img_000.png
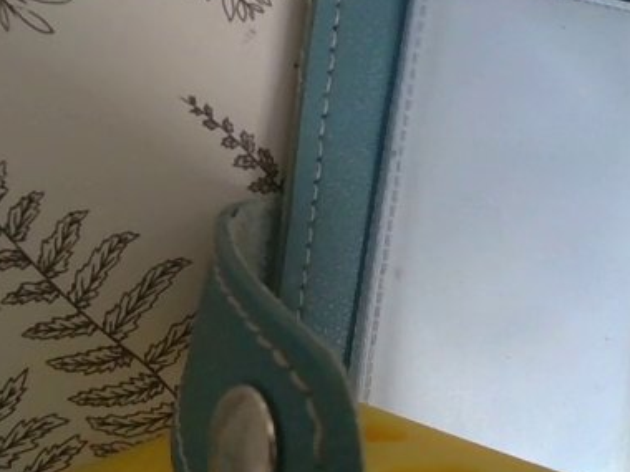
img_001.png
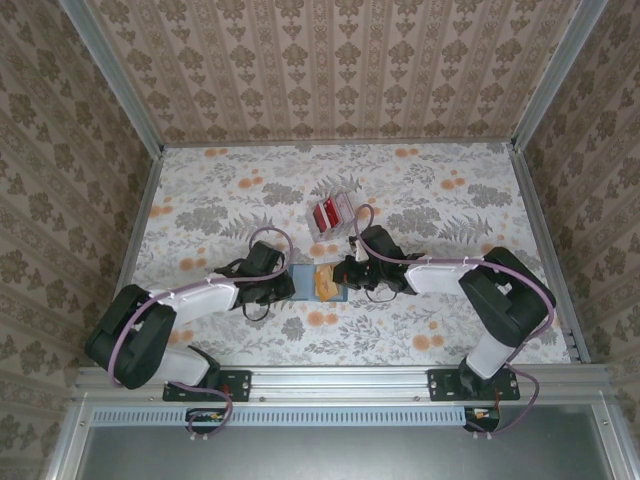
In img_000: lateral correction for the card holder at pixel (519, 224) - Right.
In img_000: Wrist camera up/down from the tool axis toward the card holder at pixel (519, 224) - Up.
